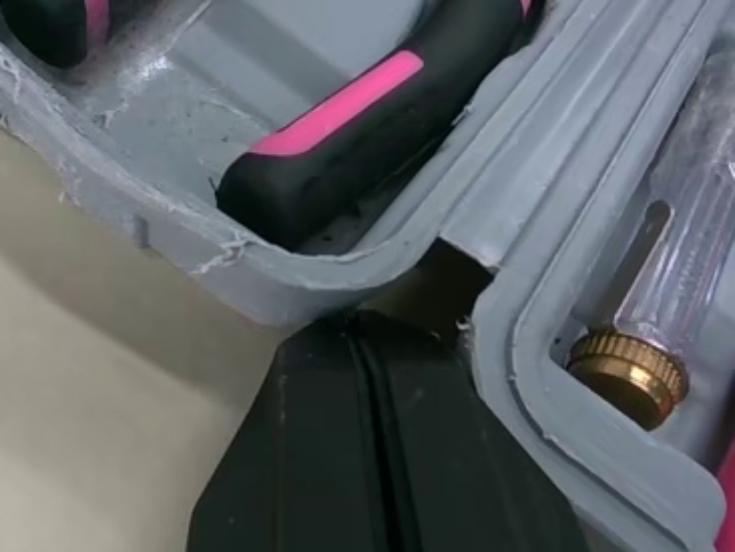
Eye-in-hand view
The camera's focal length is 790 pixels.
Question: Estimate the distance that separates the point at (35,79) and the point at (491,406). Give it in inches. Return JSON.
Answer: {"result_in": 2.3}

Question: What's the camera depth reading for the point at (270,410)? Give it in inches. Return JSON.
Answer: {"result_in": 2.9}

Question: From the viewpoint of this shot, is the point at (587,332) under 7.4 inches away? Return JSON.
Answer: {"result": true}

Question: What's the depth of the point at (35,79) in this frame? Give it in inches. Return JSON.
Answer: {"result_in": 3.2}

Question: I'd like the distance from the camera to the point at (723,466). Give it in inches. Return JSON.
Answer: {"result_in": 3.9}

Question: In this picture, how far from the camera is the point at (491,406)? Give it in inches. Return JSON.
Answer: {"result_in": 3.1}

